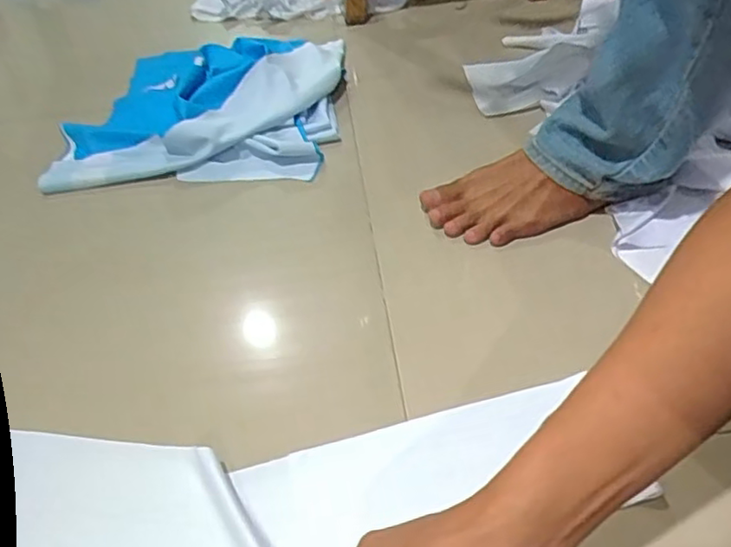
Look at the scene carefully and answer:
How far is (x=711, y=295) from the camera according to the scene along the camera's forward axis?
0.330 metres

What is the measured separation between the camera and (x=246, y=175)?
2.397 feet

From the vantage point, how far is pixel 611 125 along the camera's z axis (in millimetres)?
573

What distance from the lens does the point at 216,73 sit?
2.552ft

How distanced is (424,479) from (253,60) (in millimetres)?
560

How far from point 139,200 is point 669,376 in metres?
0.575

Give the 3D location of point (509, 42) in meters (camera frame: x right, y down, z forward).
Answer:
(0.204, -0.326, 0.908)

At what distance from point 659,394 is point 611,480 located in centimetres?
4.9

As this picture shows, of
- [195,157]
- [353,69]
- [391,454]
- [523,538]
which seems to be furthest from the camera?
[353,69]

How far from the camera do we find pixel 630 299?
0.573m

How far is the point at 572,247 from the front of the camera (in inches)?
24.27

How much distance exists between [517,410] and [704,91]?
0.966 feet

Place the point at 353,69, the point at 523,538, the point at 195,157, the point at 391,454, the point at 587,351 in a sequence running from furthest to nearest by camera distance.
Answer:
the point at 353,69, the point at 195,157, the point at 587,351, the point at 391,454, the point at 523,538

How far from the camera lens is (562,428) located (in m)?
0.332

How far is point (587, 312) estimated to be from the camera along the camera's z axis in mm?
567

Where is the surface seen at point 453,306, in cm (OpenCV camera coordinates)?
(7.8, 3.0, 57.3)

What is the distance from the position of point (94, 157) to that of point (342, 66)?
33.7 cm

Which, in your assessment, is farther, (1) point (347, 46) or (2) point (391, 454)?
(1) point (347, 46)

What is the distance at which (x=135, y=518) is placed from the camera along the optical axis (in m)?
0.443

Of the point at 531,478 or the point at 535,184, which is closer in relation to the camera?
the point at 531,478

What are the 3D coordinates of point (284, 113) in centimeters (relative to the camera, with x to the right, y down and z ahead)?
(-9.8, -19.3, 77.6)

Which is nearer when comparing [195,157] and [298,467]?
[298,467]

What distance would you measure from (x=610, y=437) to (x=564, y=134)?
0.370 meters
